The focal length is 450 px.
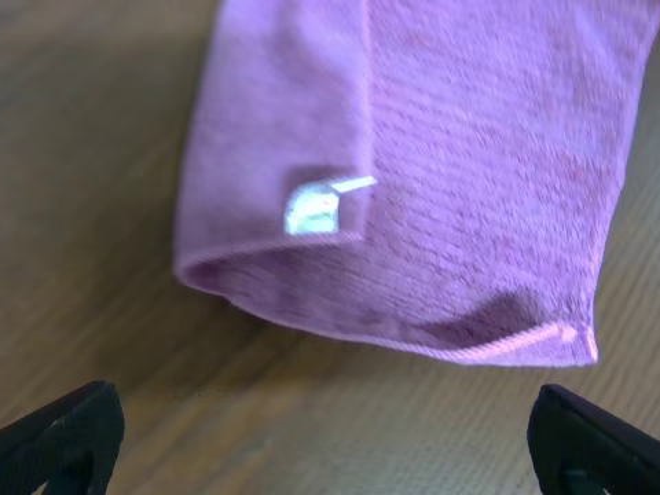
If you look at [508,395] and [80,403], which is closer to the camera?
[80,403]

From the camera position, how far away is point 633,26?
0.245 m

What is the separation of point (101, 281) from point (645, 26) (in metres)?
0.306

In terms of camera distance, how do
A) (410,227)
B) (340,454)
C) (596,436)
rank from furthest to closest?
(410,227), (340,454), (596,436)

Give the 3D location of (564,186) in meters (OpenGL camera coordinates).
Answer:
(0.112, 0.029, -0.214)

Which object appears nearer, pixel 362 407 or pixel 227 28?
pixel 362 407

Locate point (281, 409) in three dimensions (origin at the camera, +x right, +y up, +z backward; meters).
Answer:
(-0.020, -0.065, -0.180)

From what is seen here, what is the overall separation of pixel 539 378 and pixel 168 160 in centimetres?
19.2

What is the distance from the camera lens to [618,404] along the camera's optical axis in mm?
190

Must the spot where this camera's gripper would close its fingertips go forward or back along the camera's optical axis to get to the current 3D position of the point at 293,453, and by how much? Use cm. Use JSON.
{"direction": "forward", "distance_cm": 8.0}

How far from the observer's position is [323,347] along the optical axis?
18.8cm

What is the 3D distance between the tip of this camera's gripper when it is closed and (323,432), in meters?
0.092

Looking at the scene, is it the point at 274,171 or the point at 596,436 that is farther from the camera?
the point at 274,171

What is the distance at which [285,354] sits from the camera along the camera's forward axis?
0.609 ft

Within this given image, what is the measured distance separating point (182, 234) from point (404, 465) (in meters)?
0.127

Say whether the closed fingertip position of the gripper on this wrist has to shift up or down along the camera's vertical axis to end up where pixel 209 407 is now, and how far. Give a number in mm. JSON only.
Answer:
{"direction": "down", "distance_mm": 30}

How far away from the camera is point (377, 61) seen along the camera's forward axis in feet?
0.734

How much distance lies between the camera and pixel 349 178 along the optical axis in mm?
192

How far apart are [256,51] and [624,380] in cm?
22.0

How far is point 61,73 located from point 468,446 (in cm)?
25.4

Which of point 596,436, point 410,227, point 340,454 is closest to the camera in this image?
point 596,436

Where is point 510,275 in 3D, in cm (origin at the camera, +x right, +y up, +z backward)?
(7.9, -1.2, -19.7)

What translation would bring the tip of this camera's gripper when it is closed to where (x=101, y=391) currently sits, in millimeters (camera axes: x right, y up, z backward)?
(-43, 5, 8)

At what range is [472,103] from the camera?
0.222 m

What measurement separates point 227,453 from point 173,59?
0.613ft

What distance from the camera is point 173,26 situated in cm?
23.0

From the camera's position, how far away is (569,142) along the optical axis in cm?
22.1
